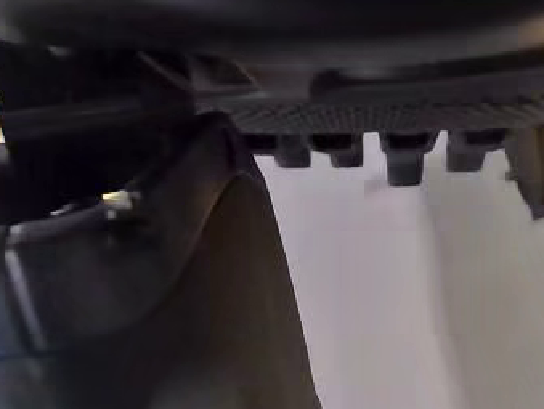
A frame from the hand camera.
distance camera to the spot at pixel <81, 71> (millimeters) = 69
the spot at pixel <106, 170> distance from the spot at pixel <272, 100> (millimeters) = 26
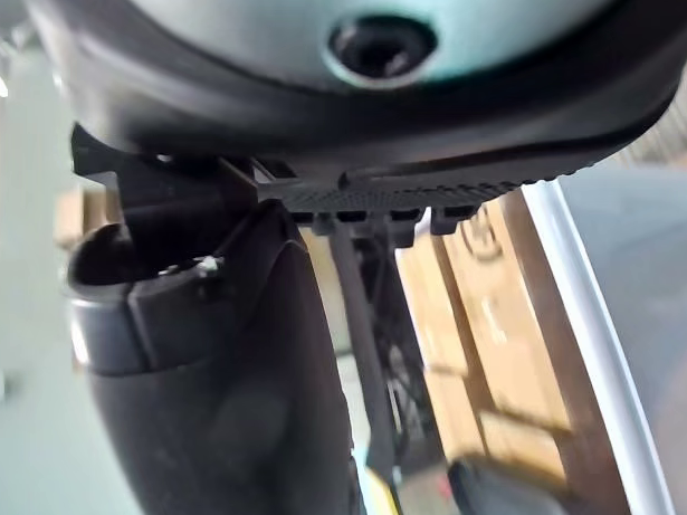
distance camera to the spot at pixel <361, 509> (millimeters) = 110
the spot at pixel <361, 509> distance from the spot at pixel <241, 186> (millimeters) = 110
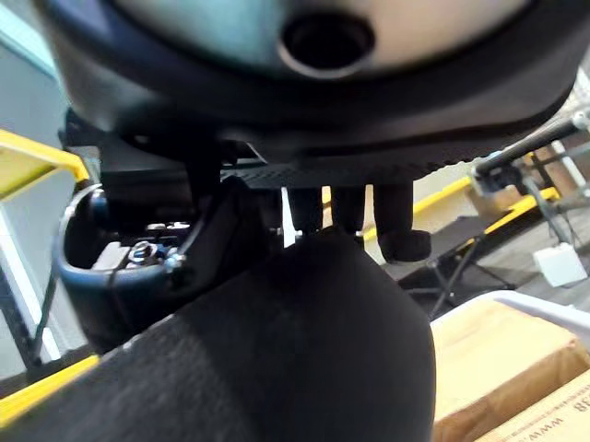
distance camera to the spot at pixel <256, 266> (millimeters) = 62
the spot at pixel <271, 81> distance from the spot at pixel <562, 291> (millimeters) = 1525
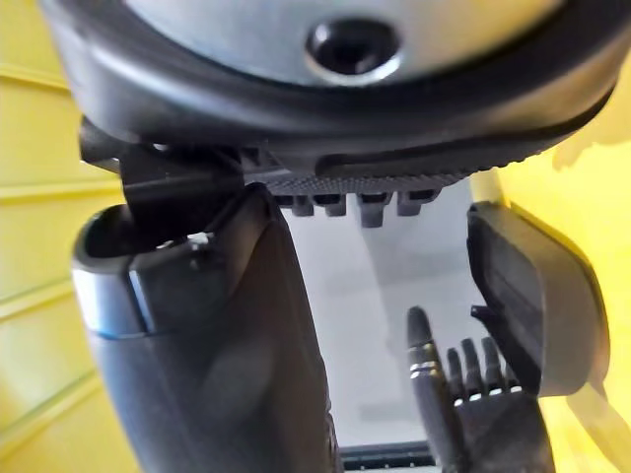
distance camera to the spot at pixel <553, 50> (millimeters) = 48
the spot at pixel <600, 360> distance from the spot at pixel <553, 50> (millimeters) = 232
